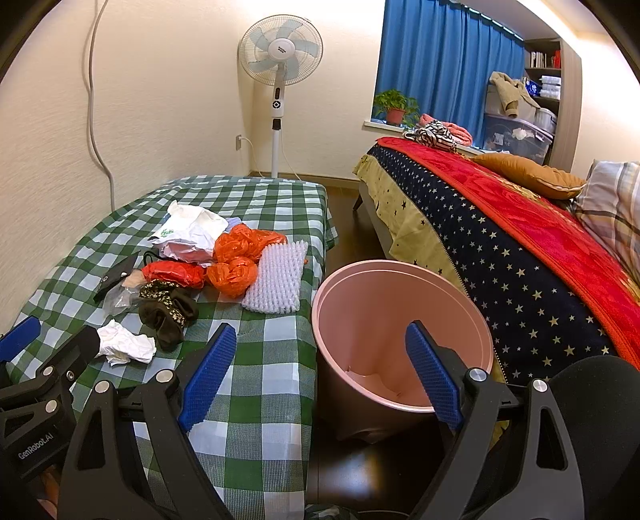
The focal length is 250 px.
> How far is the surface at [247, 414] located from the pink bin at [400, 320]?
31.6 cm
> How far is the pink bin at [400, 320] from where the picture was taken?
40.8 cm
> depth check: the surface at [247, 414] vs the surface at [396, 285], which is farther
the surface at [396, 285]
